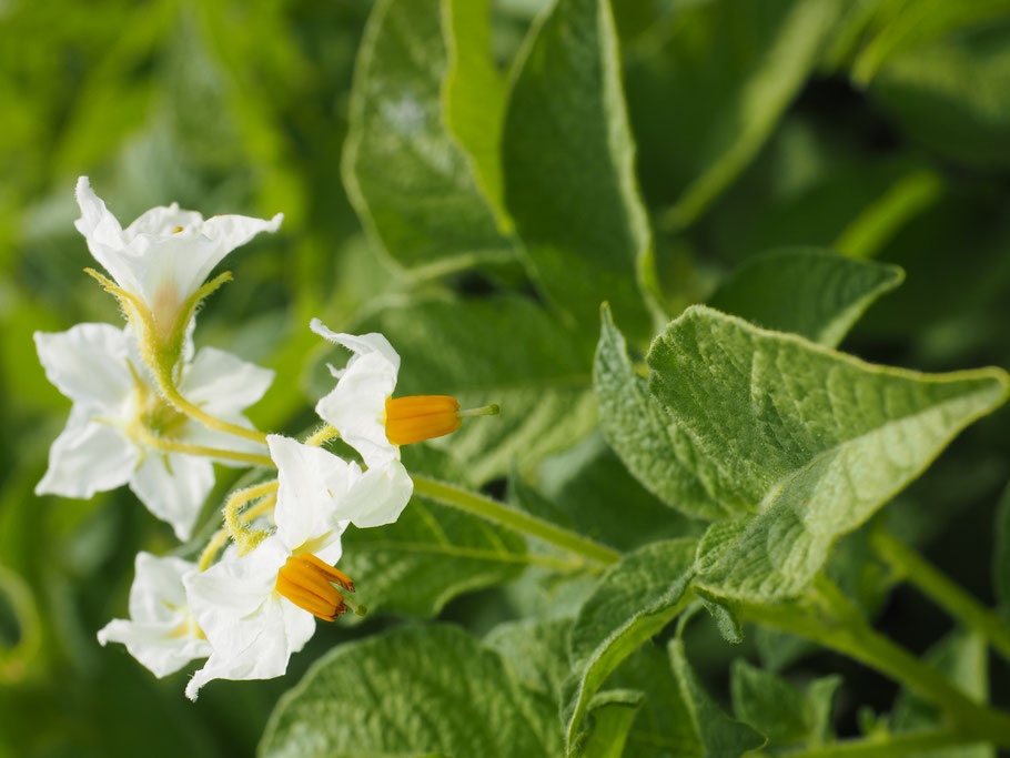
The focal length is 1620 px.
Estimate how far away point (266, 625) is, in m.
0.172
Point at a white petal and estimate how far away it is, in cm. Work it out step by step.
Position in the image: (204, 250)
Opposite edges: (144, 285), (281, 213)
Span in the image = √((281 − 144)² + (285 − 213)²) = 155 px
True span ≈ 1.7 cm
Depth = focal length × true span ÷ span in the image = 1620 × 1.7 ÷ 155 = 17.8 cm
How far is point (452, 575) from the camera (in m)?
0.207
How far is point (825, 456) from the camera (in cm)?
15.6
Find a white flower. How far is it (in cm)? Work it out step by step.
Position in the image: (276, 572)
Opposite edges: (194, 698), (334, 456)
Span in the image = √((334 − 194)² + (698 − 456)²) = 280 px
True span ≈ 2.9 cm
Depth = focal length × true span ÷ span in the image = 1620 × 2.9 ÷ 280 = 16.8 cm
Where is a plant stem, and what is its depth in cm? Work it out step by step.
Position in the image: (513, 519)
Opposite edges: (413, 477), (617, 559)
Span in the image = √((617 − 413)² + (559 − 477)²) = 220 px
True span ≈ 2.4 cm
Depth = focal length × true span ÷ span in the image = 1620 × 2.4 ÷ 220 = 17.7 cm
